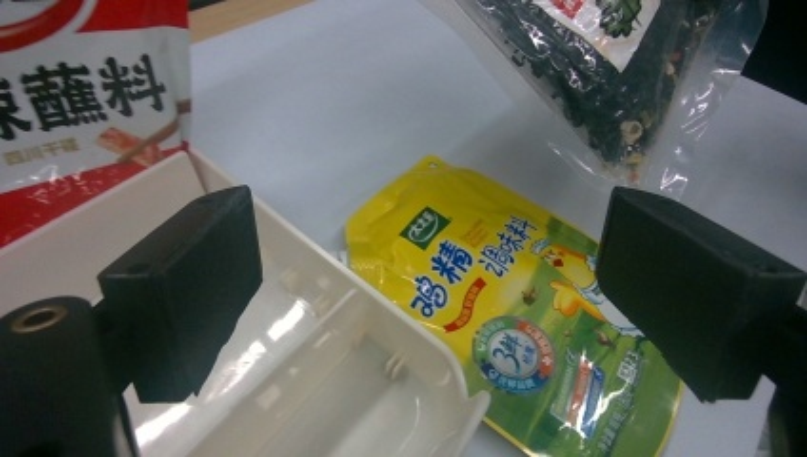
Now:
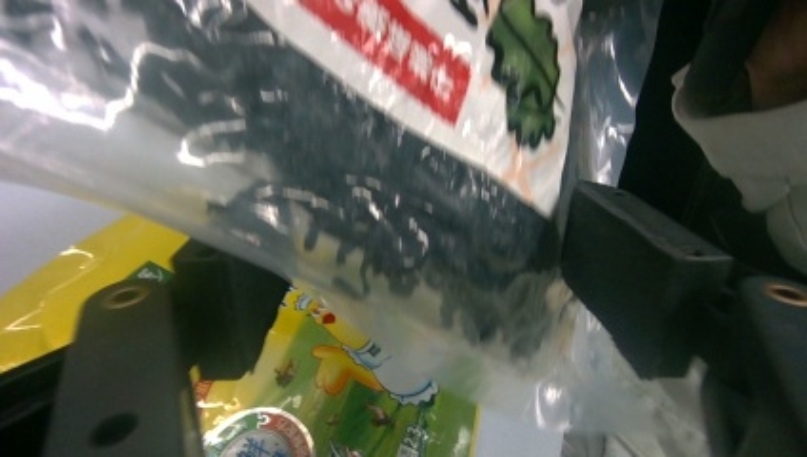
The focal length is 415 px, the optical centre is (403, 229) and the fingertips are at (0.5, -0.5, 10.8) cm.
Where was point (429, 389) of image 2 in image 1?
[638, 329]
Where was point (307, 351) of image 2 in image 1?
[545, 282]
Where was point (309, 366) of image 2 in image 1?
[547, 293]
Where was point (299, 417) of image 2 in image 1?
[542, 327]
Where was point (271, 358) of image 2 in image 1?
[518, 283]
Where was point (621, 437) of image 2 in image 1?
out of view
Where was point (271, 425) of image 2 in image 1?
[522, 328]
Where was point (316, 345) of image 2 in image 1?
[552, 280]
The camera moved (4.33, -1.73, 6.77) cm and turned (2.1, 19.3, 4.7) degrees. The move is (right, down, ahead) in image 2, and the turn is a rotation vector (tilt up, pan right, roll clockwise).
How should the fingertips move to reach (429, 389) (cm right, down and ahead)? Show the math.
In image 1: (638, 329)
Lens distortion: small
Corrected for the turn = (638, 329) rotated by (-2.1, -19.3, -4.7) degrees = (486, 320)
Shift in y = 320 - 389 = -69 px
Pixels from centre = 320 - 229 = 91 px
Depth = (focal length * move down - pixels from centre * move ahead) / shift = (415 * (-1.73) - 91 * 6.77) / (-69) = (-717.95 - 616.07) / (-69) = -1334.02 / (-69) = 19.3 cm
Right of the camera = (x - centre x) * depth / focal length = (429 - 403) * 19.3 / 415 = 1.2 cm
Down from the camera = (y - centre y) * depth / focal length = (389 - 229) * 19.3 / 415 = 7.4 cm
Offset = (right, down, depth) - fingertips = (1.2, 7.4, 19.3) - (0.5, -0.5, 10.8) = (0.7, 7.9, 8.5) cm
Between the fingers? no
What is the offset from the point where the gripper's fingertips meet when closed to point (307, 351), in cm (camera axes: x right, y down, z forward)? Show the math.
In image 1: (545, 282)
Lens distortion: small
Corrected for the turn = (545, 282) rotated by (-2.1, -19.3, -4.7) degrees = (405, 289)
Shift in x = 405 - 307 = 98 px
Pixels from centre = 405 - 403 = 2 px
Depth = (focal length * move right - pixels from centre * move ahead) / shift = (415 * 4.33 - 2 * 6.77) / 98 = (1796.95 - 13.54) / 98 = 1783.41 / 98 = 18.2 cm
Right of the camera = (x - centre x) * depth / focal length = (307 - 403) * 18.2 / 415 = -4.2 cm
Down from the camera = (y - centre y) * depth / focal length = (351 - 229) * 18.2 / 415 = 5.4 cm
Offset = (right, down, depth) - fingertips = (-4.2, 5.4, 18.2) - (0.5, -0.5, 10.8) = (-4.7, 5.9, 7.4) cm
Between the fingers? no
